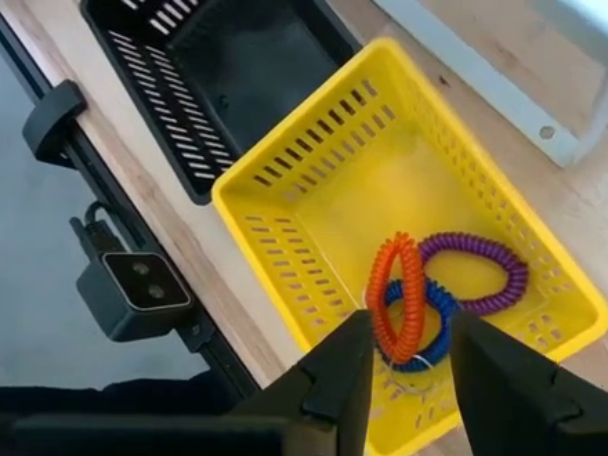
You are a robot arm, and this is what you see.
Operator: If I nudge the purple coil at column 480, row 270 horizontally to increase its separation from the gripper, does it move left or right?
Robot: right
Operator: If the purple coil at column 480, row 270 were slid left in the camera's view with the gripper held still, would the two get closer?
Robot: yes
